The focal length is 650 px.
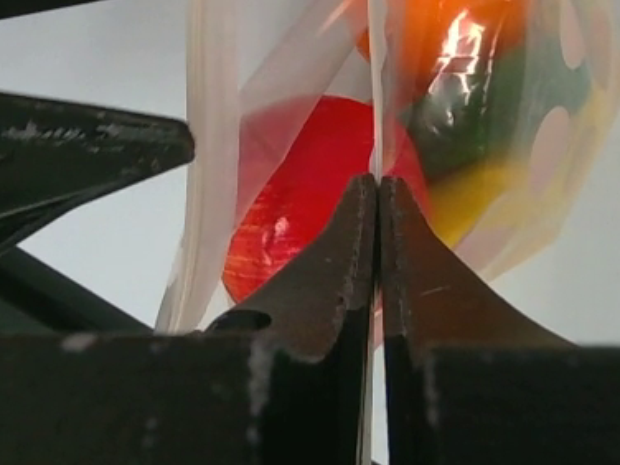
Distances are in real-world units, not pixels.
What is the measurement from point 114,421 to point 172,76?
0.370m

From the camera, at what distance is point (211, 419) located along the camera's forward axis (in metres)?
0.037

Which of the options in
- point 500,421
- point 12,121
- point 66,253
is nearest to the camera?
point 500,421

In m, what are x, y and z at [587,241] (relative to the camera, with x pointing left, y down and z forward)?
(-0.147, 0.005, 0.329)

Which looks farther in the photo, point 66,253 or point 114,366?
point 66,253

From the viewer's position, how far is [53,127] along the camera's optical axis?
4.93 inches

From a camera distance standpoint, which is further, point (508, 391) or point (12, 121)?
point (12, 121)

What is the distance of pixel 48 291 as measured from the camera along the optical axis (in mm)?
422

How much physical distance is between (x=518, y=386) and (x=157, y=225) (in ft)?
1.232

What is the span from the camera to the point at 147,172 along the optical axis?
14.2 cm

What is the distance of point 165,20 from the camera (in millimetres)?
384

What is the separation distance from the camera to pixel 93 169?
134 millimetres

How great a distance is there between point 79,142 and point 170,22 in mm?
279

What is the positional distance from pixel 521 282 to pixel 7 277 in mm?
317

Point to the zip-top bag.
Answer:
(409, 30)

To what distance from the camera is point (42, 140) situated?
12.4cm

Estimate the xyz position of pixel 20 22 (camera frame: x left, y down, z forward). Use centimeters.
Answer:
(18.0, -13.2, 41.2)

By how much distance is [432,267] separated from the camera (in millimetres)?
94
